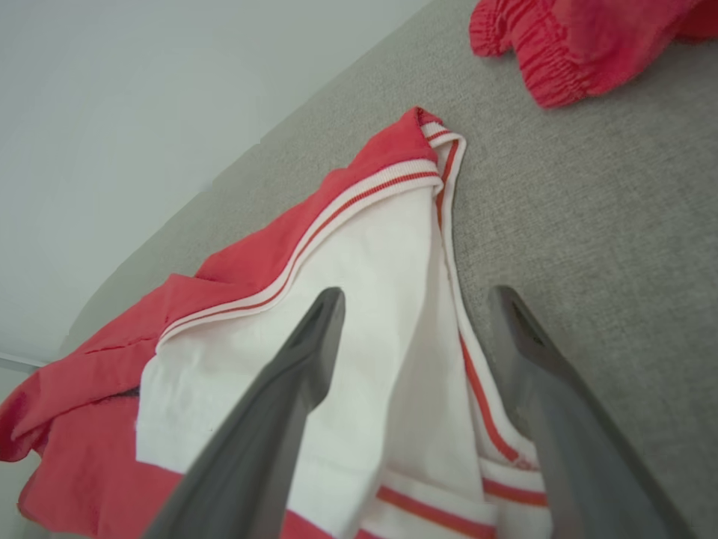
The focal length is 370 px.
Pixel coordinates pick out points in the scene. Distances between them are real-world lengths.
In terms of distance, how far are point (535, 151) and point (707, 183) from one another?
2.25 inches

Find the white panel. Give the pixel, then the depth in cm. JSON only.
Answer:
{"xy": [374, 262], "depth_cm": 14.6}

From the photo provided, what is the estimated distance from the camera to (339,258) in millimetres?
157

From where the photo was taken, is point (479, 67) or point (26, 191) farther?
point (26, 191)

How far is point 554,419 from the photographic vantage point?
0.215 ft

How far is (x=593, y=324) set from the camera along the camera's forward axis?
99 millimetres

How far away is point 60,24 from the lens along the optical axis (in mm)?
422

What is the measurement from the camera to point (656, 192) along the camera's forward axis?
0.330ft

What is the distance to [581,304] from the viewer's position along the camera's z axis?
0.338ft

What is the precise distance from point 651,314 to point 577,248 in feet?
0.095

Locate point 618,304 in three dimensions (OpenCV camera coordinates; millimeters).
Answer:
(75, 10, 97)

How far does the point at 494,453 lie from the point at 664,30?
0.126 metres

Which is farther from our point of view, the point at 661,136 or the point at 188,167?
the point at 188,167

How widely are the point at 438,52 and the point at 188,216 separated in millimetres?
301

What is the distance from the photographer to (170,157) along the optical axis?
566mm

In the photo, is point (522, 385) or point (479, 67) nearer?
point (522, 385)

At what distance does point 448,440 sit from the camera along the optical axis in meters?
0.105

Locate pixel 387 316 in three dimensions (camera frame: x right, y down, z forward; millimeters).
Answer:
(11, 17, 133)
